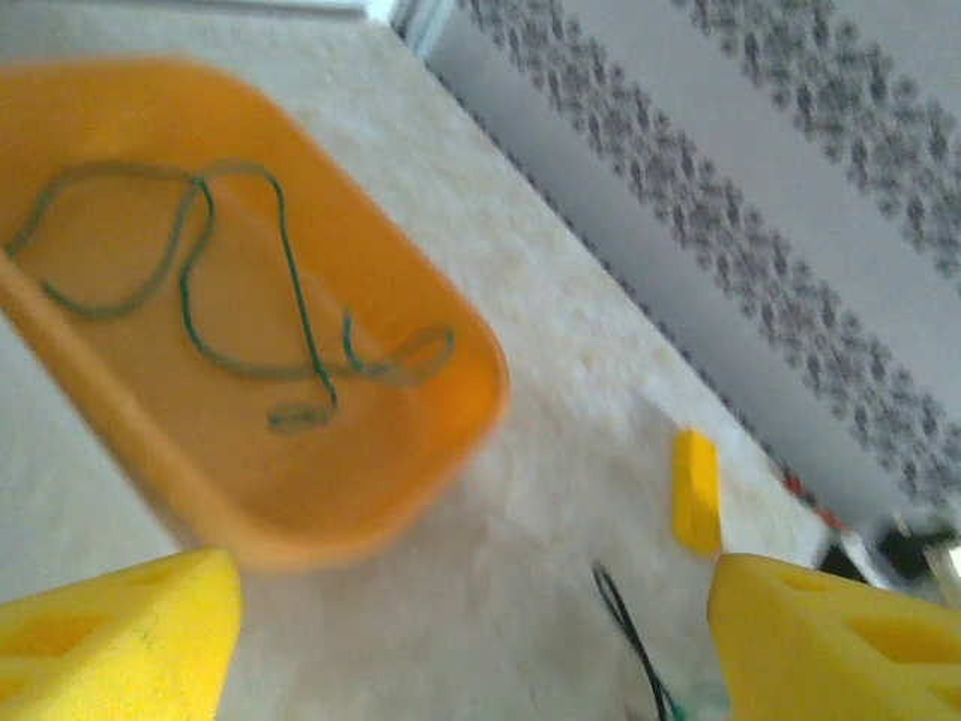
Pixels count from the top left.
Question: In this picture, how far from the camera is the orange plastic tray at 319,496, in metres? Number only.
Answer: 0.272

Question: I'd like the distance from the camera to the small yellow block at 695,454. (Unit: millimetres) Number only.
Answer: 422

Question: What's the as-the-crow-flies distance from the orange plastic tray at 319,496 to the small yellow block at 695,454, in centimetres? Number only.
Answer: 27.5

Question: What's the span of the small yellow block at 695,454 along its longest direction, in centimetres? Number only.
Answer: 8.8

